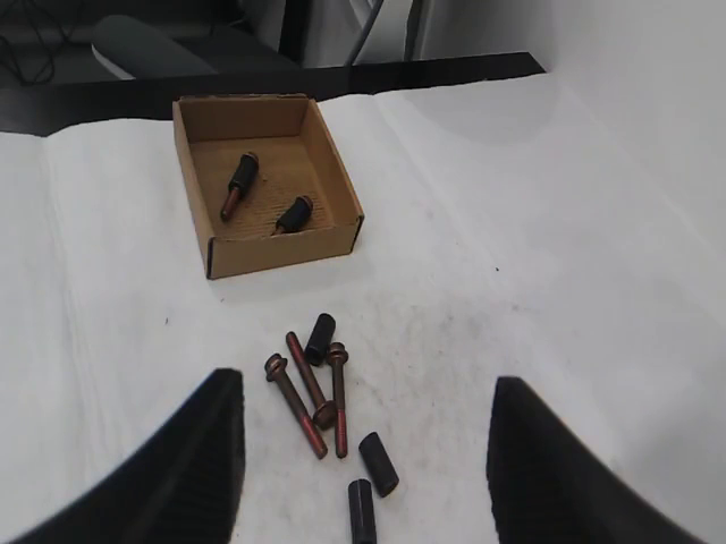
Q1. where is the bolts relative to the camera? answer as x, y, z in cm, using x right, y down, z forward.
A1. [-3.8, 9.6, 38.7]

